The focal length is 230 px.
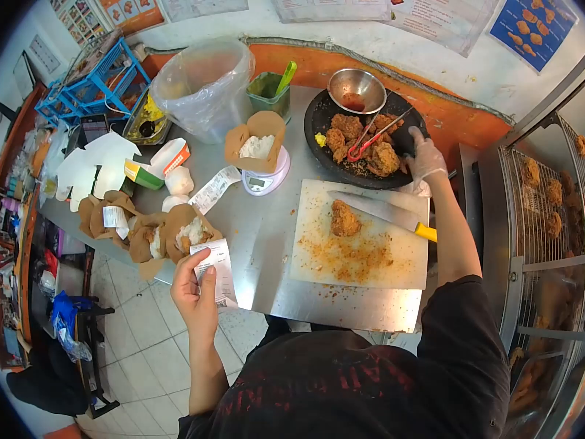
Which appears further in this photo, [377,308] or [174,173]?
[174,173]

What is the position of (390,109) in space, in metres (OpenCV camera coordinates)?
(0.293, -0.333, 0.575)

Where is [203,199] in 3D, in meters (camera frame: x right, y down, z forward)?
(-0.237, -0.052, 0.563)

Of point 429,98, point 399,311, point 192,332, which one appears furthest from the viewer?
point 429,98

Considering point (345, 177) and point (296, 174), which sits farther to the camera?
point (296, 174)

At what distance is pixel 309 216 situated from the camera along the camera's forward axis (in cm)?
53.8

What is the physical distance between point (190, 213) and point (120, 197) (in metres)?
0.250

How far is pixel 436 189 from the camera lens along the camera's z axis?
0.374m

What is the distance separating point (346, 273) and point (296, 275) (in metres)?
0.116

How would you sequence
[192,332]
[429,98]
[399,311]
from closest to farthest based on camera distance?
[192,332] → [399,311] → [429,98]

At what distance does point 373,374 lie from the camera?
20.1 cm

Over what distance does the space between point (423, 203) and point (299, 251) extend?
355mm

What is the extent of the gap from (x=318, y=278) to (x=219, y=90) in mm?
471

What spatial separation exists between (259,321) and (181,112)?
119.6 centimetres

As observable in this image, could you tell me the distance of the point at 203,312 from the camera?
26.0 cm

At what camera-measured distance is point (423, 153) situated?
432 millimetres

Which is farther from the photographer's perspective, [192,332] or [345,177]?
[345,177]

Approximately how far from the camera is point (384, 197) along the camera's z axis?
1.805 feet

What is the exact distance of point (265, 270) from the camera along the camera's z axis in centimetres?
52.7

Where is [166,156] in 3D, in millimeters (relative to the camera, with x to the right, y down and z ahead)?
(-390, -195, 599)

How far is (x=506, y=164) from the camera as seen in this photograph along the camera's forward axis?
405 mm

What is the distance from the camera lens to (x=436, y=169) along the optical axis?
0.407 m

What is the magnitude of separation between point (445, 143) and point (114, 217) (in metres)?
1.119
